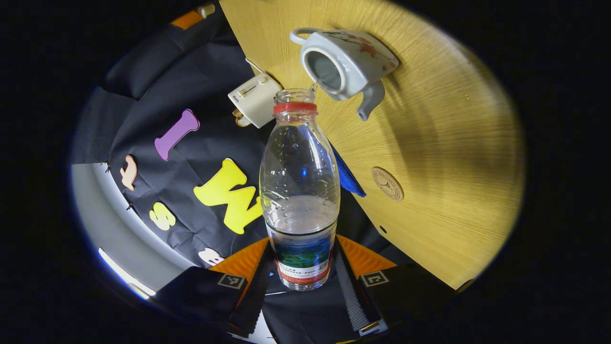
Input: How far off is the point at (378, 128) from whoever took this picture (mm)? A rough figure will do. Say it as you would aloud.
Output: one hundred eighty-eight millimetres
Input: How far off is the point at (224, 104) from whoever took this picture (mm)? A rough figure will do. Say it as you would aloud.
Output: five hundred forty-nine millimetres
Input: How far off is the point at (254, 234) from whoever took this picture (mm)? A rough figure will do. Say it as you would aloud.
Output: six hundred forty-two millimetres
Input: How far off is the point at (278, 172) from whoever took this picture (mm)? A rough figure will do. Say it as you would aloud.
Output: ninety-five millimetres
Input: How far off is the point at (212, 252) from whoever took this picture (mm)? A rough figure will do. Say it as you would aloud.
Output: six hundred sixty-one millimetres
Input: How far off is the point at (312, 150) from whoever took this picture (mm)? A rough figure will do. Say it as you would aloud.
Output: ninety-six millimetres
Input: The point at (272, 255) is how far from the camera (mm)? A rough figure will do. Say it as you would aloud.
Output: one hundred twenty millimetres
